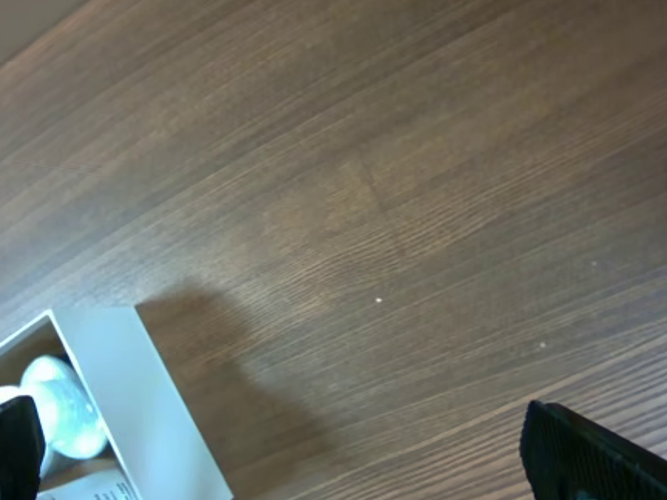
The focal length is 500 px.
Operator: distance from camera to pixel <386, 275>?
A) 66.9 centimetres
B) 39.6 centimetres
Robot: B) 39.6 centimetres
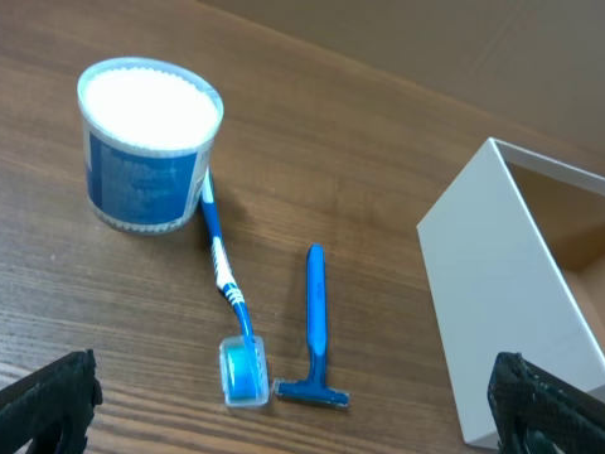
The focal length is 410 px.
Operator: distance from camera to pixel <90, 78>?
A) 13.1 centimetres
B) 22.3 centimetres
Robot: B) 22.3 centimetres
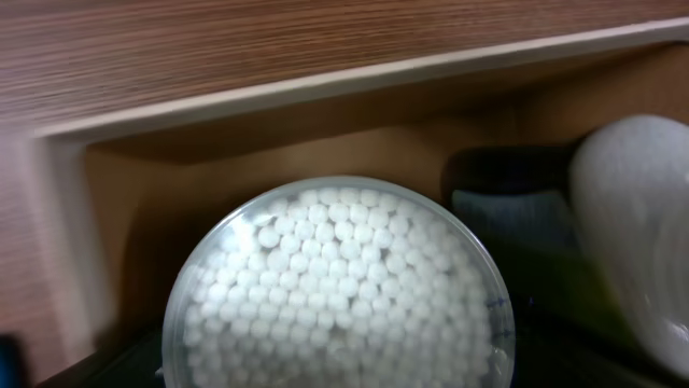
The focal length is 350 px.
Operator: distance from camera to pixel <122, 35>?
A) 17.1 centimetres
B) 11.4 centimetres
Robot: A) 17.1 centimetres
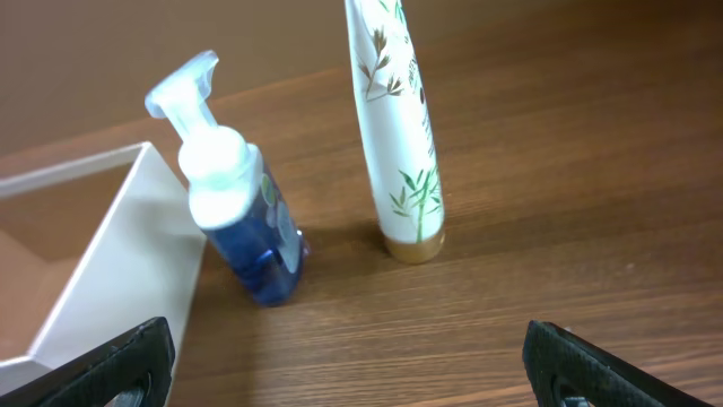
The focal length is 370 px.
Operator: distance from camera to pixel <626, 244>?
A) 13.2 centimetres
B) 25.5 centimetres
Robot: B) 25.5 centimetres
